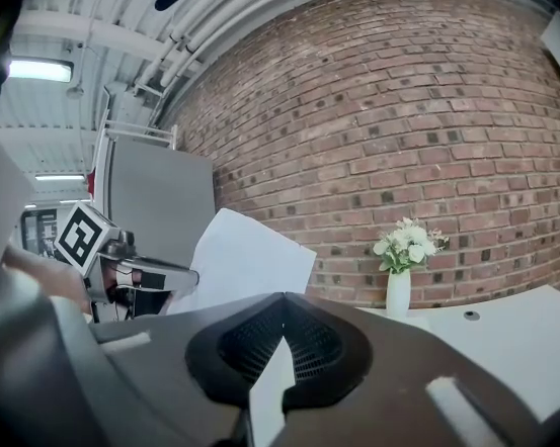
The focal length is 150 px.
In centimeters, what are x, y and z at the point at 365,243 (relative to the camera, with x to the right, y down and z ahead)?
(29.4, 6.9, 48.4)

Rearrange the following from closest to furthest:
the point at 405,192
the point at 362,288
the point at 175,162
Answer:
the point at 405,192 < the point at 362,288 < the point at 175,162

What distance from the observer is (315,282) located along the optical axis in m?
0.595

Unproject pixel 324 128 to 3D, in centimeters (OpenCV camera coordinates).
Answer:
(16.8, -36.5, 51.7)

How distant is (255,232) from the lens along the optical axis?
10.01 inches

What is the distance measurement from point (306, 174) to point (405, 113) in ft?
1.410

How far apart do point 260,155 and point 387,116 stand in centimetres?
54.6

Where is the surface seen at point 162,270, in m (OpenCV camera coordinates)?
(-0.149, 0.059, 0.164)

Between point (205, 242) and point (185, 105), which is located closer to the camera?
point (205, 242)

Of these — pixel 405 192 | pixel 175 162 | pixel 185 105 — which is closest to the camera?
pixel 405 192

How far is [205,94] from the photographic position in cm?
93.0

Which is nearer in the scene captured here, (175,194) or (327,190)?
(327,190)

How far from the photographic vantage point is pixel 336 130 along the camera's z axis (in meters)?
0.494

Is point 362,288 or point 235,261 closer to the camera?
point 235,261

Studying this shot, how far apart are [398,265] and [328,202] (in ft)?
1.024

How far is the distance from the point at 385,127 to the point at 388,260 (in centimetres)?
43.6

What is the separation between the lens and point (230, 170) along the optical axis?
80.2 cm

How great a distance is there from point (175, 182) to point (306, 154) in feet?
1.907

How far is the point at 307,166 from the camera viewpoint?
0.570 m

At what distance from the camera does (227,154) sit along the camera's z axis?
81.0 centimetres

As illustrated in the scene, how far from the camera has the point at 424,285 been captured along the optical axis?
14.78 inches

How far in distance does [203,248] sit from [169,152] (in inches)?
24.87

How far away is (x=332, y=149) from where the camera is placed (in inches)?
20.17
